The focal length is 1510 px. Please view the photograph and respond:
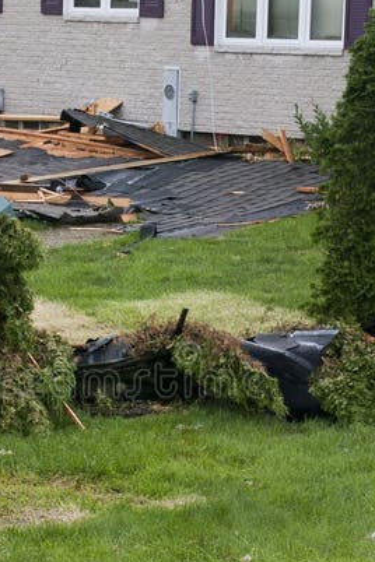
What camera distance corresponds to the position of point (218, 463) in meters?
8.44

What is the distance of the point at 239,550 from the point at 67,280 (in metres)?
6.92

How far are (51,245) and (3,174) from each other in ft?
13.7

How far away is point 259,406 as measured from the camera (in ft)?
30.8

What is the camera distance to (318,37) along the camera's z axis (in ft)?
70.3

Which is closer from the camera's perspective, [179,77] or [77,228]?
[77,228]

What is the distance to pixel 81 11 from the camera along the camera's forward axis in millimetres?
23245

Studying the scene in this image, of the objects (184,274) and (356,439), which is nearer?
(356,439)

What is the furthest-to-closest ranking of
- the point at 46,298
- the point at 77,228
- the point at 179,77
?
the point at 179,77
the point at 77,228
the point at 46,298

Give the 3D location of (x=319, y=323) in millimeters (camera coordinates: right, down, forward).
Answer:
(917, 298, 10565)

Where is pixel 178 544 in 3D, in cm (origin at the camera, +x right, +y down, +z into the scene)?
(-4, 124, 705)

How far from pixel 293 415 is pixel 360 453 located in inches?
36.4

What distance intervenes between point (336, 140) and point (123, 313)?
250cm

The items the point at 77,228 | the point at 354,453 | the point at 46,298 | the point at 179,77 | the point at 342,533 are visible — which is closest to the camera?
the point at 342,533

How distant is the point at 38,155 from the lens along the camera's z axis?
20628 millimetres

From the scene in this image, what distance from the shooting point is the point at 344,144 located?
10558 millimetres

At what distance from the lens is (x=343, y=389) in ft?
30.7

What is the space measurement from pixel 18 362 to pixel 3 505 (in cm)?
155

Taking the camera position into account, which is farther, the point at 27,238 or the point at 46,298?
the point at 46,298

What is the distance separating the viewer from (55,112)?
23.7 meters

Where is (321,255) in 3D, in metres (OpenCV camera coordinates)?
(1.30, -0.25, 14.84)

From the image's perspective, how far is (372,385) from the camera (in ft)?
30.9

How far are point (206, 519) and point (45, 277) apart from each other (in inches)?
258
